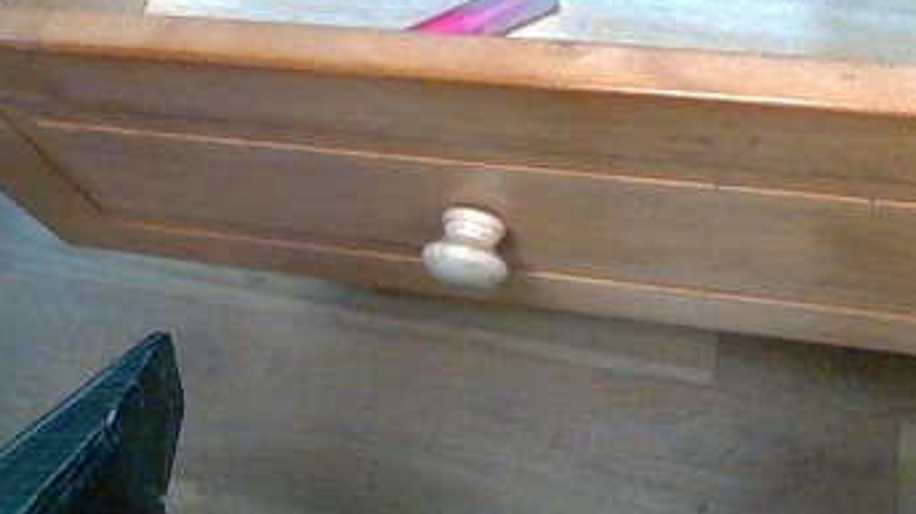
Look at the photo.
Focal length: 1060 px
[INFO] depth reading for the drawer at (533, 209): 297 millimetres
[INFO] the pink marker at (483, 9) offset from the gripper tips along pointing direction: 277 millimetres
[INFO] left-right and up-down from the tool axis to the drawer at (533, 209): left: 1 millimetre, down: 99 millimetres
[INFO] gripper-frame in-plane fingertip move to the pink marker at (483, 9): left: 17 millimetres, down: 86 millimetres
